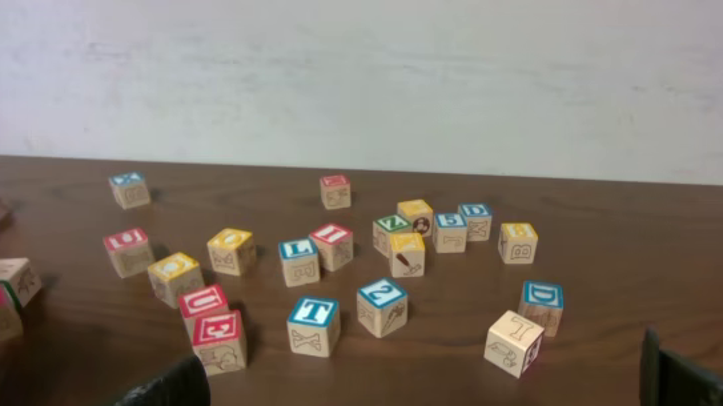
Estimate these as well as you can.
> If the arm carries something sideways from the ball block at 313,320 to the yellow-faced cube at 175,273, which direction does it move across the picture, left or right?
(A) right
(B) left
(B)
> A curtain drawn across the picture starting from the right side would cover which first, the ball block at 313,320 or the yellow-faced cube at 175,273?
(A) the yellow-faced cube
(B) the ball block
(B)
